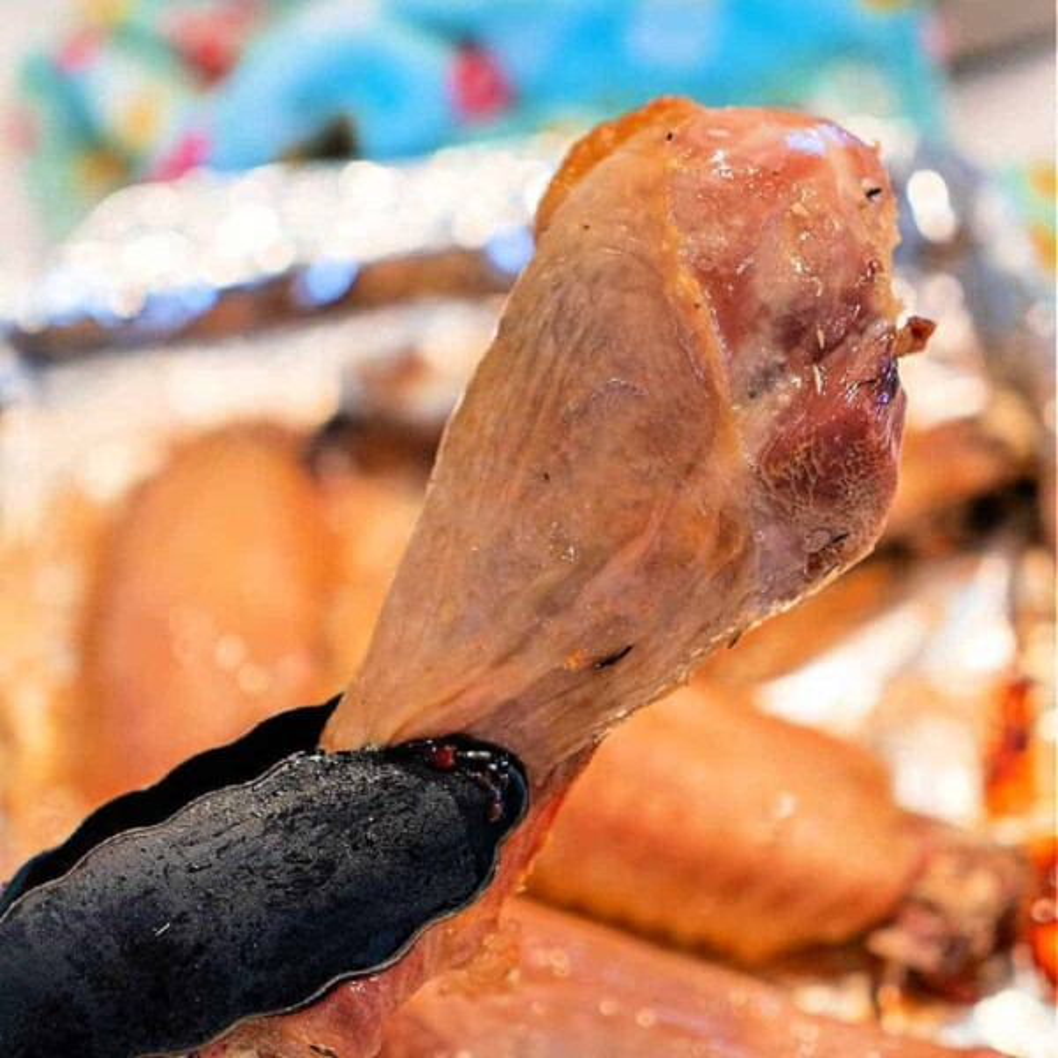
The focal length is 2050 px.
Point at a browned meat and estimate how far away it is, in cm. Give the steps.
Position in the image: (642, 454)
Edges: (290, 1053), (826, 129)
Apparent size = √((826 - 290)² + (1053 - 129)²) = 1068 px
Actual size ≈ 15.0 cm
Depth = focal length × actual size / apparent size = 2050 × 15.0 / 1068 = 28.8 cm
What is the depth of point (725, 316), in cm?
27.9
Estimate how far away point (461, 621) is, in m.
0.298
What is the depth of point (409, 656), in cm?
30.3
